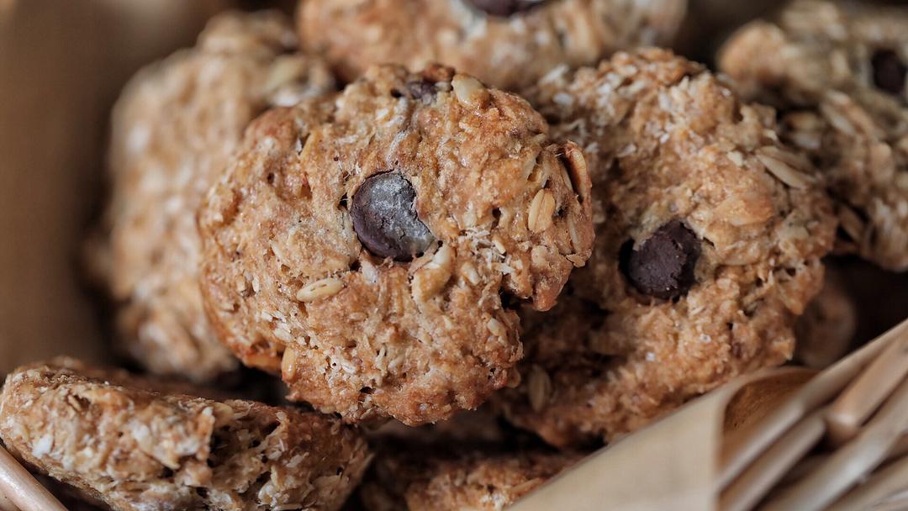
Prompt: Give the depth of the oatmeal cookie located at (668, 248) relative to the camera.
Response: around 0.174 m

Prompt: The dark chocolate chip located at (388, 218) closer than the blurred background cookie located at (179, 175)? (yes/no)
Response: yes

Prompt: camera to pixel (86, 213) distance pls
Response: around 0.239 m

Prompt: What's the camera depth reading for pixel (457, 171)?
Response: around 0.166 m

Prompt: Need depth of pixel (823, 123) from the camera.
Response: around 0.194 m

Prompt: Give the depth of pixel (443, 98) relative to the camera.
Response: around 0.173 m

